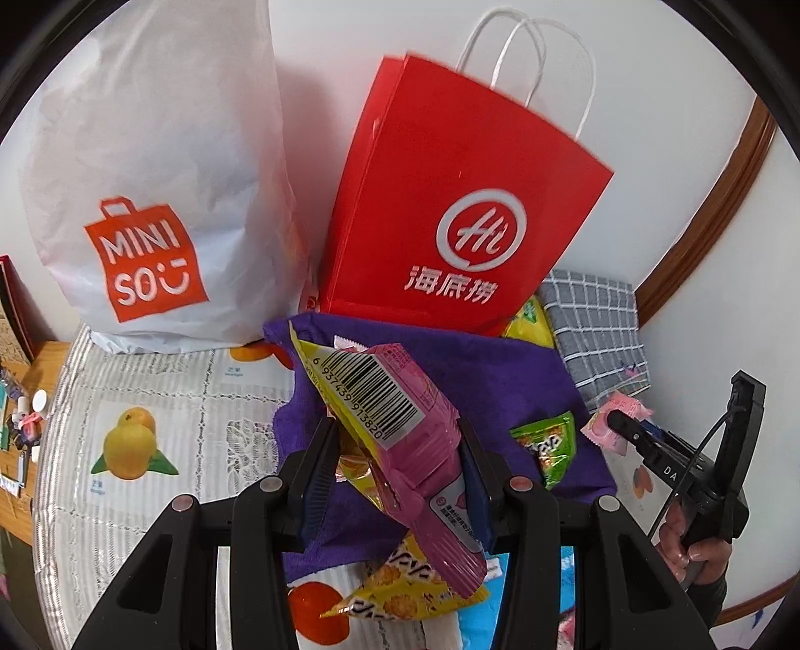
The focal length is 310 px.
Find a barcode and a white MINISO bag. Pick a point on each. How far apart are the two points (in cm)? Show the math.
Barcode: at (362, 382), depth ≈ 9.9 cm
White MINISO bag: at (159, 201), depth ≈ 12.4 cm
Offset in the image plane ≈ 15.8 cm
Depth offset = 12.4 − 9.9 = 2.5 cm
Straight-line distance = √(offset in the image plane² + depth offset²) = √(15.8² + 2.5²) = 16.0 cm
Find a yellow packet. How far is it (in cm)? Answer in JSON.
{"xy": [404, 590], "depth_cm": 12.9}
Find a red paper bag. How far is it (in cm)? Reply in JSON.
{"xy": [462, 197], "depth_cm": 21.3}
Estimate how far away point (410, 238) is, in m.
0.240
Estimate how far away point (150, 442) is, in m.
0.180
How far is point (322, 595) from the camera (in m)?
0.159
